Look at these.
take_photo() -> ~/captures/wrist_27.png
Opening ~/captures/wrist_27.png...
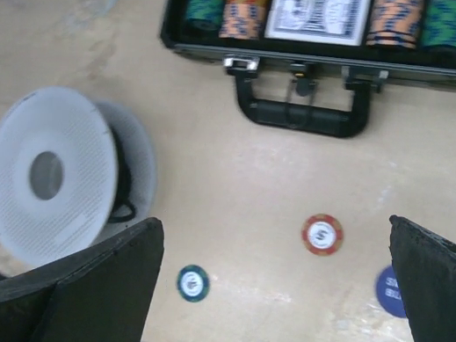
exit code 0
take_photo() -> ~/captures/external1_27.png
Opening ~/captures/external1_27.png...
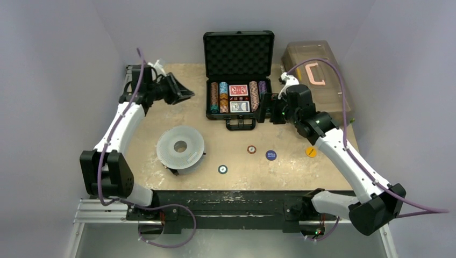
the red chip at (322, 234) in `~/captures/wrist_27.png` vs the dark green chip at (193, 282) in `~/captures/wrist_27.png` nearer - The red chip.
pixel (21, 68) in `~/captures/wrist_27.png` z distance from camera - 58.1 cm.
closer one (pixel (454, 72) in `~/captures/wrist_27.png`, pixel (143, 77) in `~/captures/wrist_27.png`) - Pixel (454, 72) in `~/captures/wrist_27.png`.
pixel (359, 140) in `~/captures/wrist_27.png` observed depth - 35.5 cm.
